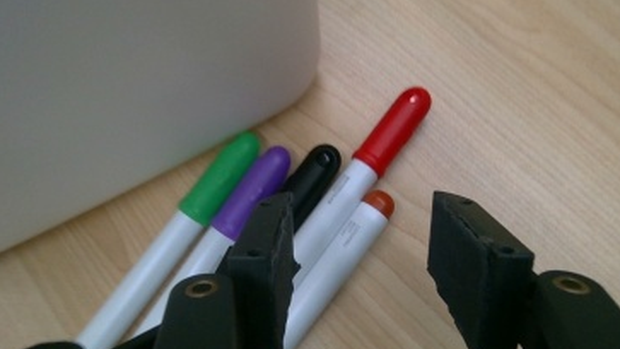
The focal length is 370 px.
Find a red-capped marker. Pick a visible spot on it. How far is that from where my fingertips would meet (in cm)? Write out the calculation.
Where the fingertips would meet: at (360, 217), depth ≈ 11.2 cm
Red-capped marker: at (395, 129), depth ≈ 16.6 cm
Forward = object depth - fingertip depth = 16.6 - 11.2 = 5.4 cm
Right of the fingertips ≈ 2.0 cm
Down from the fingertips ≈ -3.6 cm
Total distance = √(forward² + right² + down²) = √(5.4² + 2.0² + (-3.6)²) = 6.8 cm
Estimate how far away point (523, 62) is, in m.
0.186
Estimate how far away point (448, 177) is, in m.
0.176
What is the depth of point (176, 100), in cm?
12.9
